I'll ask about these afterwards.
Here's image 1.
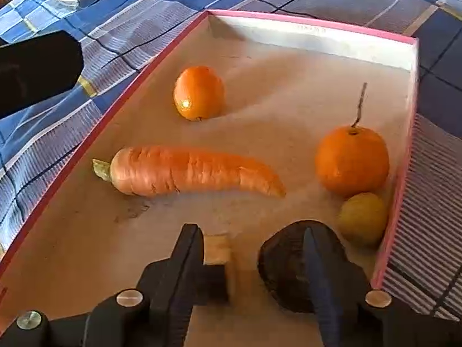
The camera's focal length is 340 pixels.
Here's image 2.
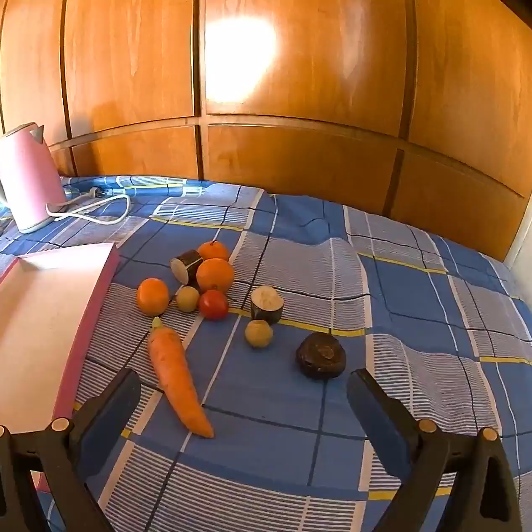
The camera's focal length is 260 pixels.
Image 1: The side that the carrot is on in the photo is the left.
